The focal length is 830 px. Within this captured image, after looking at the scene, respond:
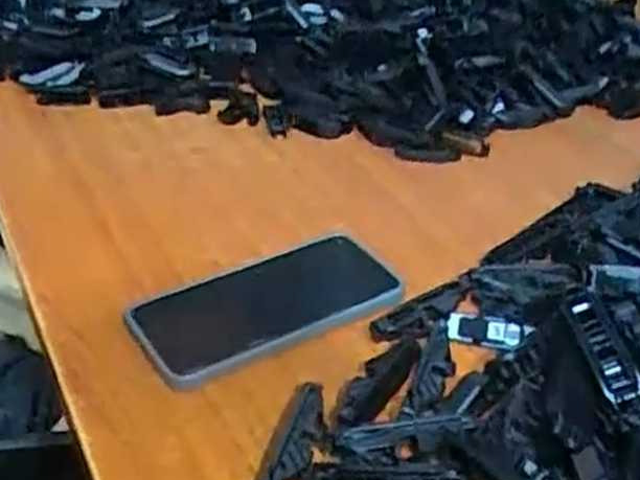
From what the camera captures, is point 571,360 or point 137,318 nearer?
point 571,360

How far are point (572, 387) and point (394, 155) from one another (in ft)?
1.057

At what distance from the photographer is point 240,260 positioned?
563 mm

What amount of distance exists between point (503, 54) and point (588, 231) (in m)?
0.288

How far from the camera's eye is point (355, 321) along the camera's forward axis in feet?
1.698

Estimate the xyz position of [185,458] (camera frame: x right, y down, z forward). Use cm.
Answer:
(-6.8, 11.0, 42.1)

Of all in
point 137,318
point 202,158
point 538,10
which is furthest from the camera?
point 538,10

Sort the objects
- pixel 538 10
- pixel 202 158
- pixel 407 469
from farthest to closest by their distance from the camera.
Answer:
pixel 538 10, pixel 202 158, pixel 407 469

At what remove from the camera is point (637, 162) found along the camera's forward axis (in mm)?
733

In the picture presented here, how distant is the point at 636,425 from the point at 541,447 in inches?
1.83

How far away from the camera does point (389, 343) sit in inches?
19.66

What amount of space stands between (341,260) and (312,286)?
0.109 ft

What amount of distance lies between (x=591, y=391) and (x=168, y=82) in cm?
48.4

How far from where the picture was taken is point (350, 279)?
541 millimetres

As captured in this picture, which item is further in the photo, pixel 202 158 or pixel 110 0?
pixel 110 0

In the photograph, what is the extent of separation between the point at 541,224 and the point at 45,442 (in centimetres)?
50.8

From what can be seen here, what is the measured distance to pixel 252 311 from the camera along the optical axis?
518 millimetres

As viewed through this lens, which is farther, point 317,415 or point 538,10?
point 538,10

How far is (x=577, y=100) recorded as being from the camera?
787 millimetres

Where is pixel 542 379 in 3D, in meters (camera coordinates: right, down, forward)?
(0.117, 0.073, 0.443)

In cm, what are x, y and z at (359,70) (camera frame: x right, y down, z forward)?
(3.5, -15.1, 74.3)

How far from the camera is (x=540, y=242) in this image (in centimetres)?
58.1

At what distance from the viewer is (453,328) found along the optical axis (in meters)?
0.505
